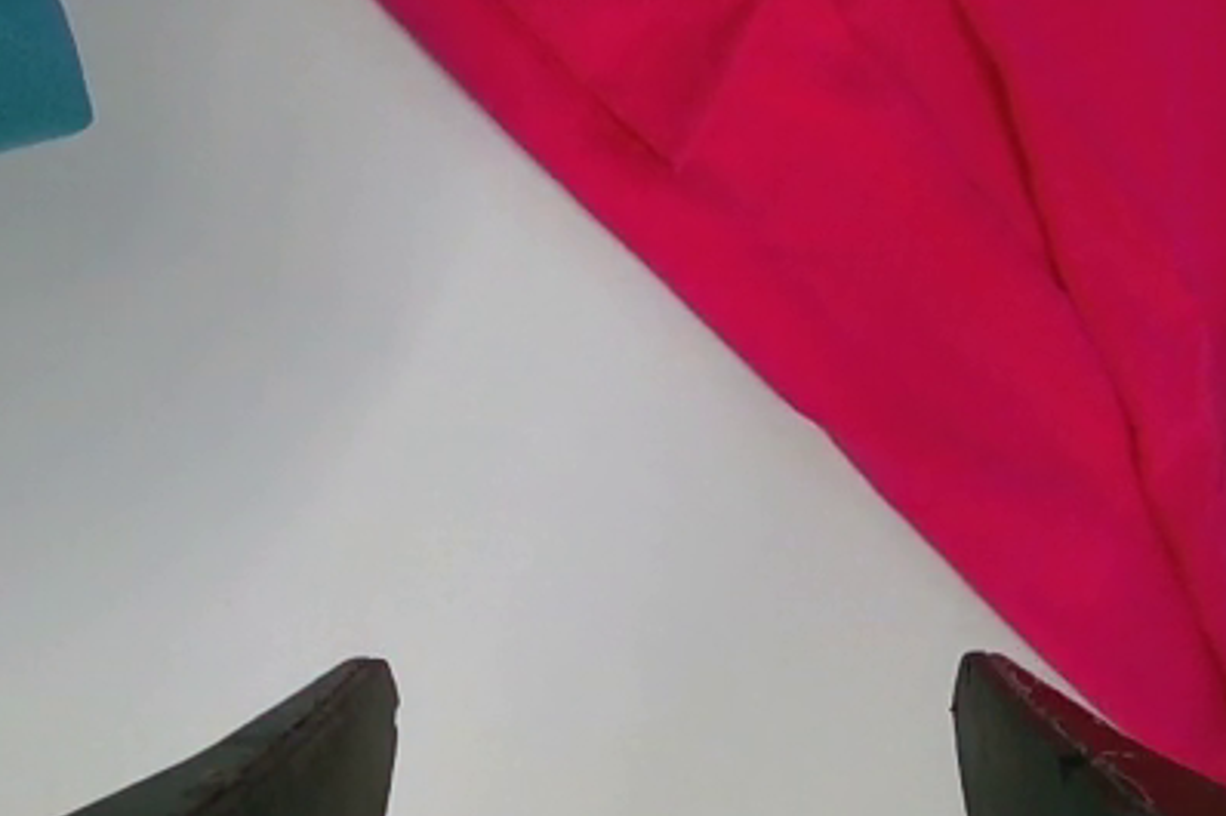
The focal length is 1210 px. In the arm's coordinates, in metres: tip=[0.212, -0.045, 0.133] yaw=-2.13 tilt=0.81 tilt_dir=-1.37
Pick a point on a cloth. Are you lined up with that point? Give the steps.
Cloth: pixel (925, 69)
Where the gripper would land if lowered straight down: (297, 451)
Offset right in the image ≈ 0.176 m
Offset up in the image ≈ 0.073 m
Image right, in the arm's axes = (cos(yaw), sin(yaw)) = (cos(-2.13), sin(-2.13)) = (-0.531, -0.848)
Image up, in the arm's axes = (-sin(yaw), cos(yaw)) = (0.848, -0.531)
Move = offset right · image right + offset up · image up = 0.176 · (-0.531, -0.848) + 0.073 · (0.848, -0.531) = (-0.032, -0.188) m
New position = tip + move = (0.212, -0.045) + (-0.032, -0.188) = (0.180, -0.233) m
Distance to move = √((-0.032)² + (-0.188)²) = 0.191 m
Lined up (within 0.02 m)? 0.191 ≥ 0.02, so no
